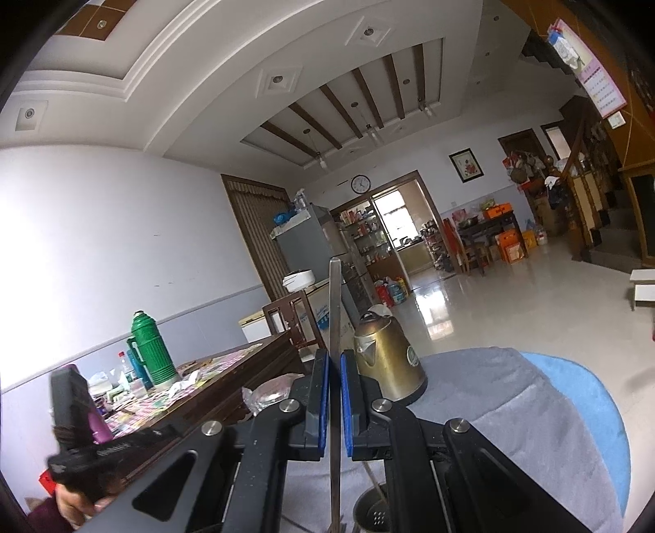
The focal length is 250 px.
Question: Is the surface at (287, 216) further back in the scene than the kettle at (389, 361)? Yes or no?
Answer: Yes.

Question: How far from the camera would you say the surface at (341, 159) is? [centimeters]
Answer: 409.2 centimeters.

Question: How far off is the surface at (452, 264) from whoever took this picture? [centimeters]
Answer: 418.3 centimeters.

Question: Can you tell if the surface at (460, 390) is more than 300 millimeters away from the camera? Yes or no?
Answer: Yes.

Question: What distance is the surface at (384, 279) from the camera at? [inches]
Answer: 173.0 inches.

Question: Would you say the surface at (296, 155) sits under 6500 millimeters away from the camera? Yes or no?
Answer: Yes.

